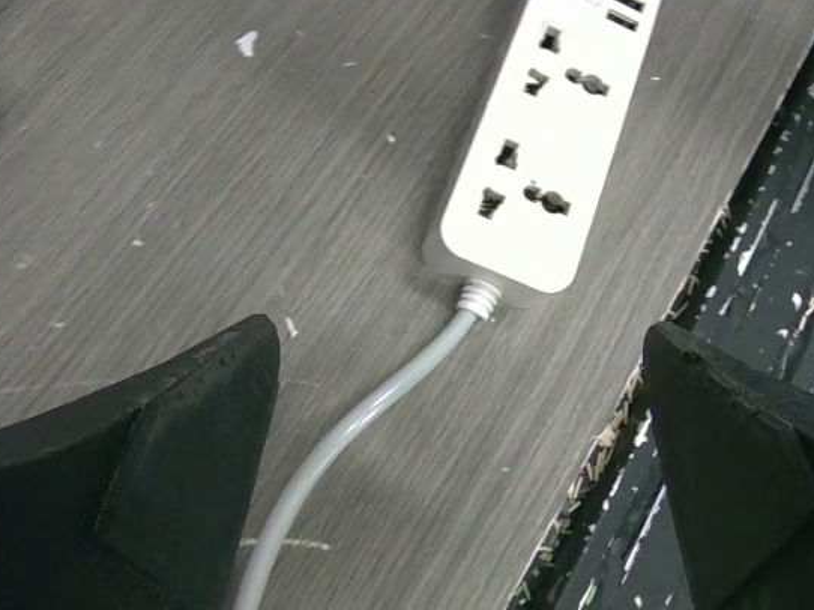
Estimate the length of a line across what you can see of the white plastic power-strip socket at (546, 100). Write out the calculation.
Real size ≈ 4.9 cm
Endpoints: (496, 79), (620, 131)
Size in the image = √((620 - 496)² + (131 - 79)²) = 134 px
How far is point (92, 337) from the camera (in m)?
0.205
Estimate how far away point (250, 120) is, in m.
0.233
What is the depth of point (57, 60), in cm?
22.0
